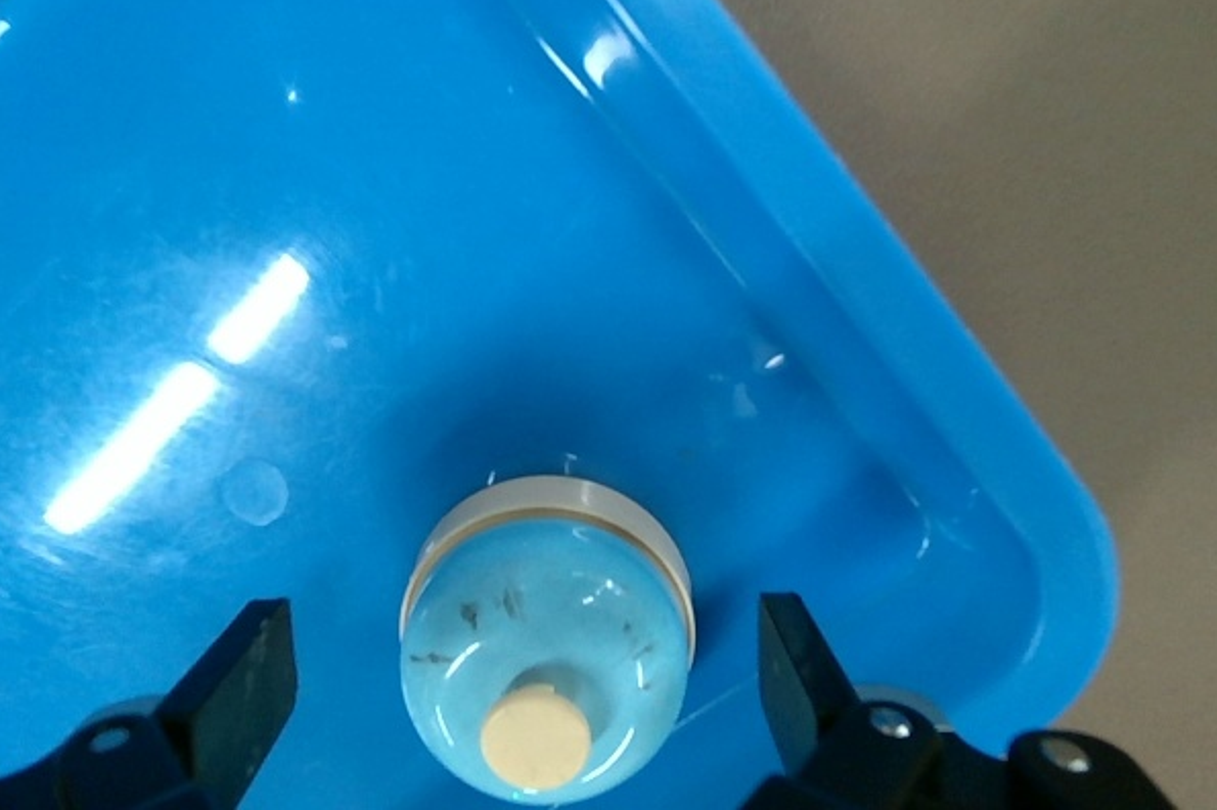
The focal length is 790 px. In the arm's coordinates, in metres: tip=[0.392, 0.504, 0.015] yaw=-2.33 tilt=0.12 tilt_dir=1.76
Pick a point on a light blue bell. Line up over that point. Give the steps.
Light blue bell: pixel (543, 647)
Spot straight below the gripper: (526, 610)
Offset right in the picture ~ 0.006 m
Offset up in the picture ~ 0.007 m, ignoring height (the point only appears below the landing spot because of the viewpoint)
Picture right, in the arm's axes = (cos(yaw), sin(yaw)) = (cos(-2.33), sin(-2.33)) = (-0.688, -0.725)
Picture up, in the arm's axes = (-sin(yaw), cos(yaw)) = (0.725, -0.688)
Move = offset right * picture right + offset up * picture up = 0.006 * (-0.688, -0.725) + 0.007 * (0.725, -0.688) = (0.001, -0.009) m
Goal = tip + move = (0.392, 0.504) + (0.001, -0.009) = (0.393, 0.495) m
Length of the move = sqrt(0.001**2 + (-0.009)**2) = 0.009 m
Already lined up (within 0.02 m)? 0.009 < 0.02, so yes
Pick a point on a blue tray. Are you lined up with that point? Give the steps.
Blue tray: pixel (328, 133)
Spot straight below the gripper: (526, 610)
Offset right in the picture ~ -0.038 m
Offset up in the picture ~ 0.097 m
Picture right, in the arm's axes = (cos(yaw), sin(yaw)) = (cos(-2.33), sin(-2.33)) = (-0.688, -0.725)
Picture up, in the arm's axes = (-sin(yaw), cos(yaw)) = (0.725, -0.688)
Move = offset right * picture right + offset up * picture up = -0.038 * (-0.688, -0.725) + 0.097 * (0.725, -0.688) = (0.096, -0.039) m
Goal = tip + move = (0.392, 0.504) + (0.096, -0.039) = (0.488, 0.465) m
Length of the move = sqrt(0.096**2 + (-0.039)**2) = 0.104 m
Lined up (within 0.02 m)? 0.104 >= 0.02, so no
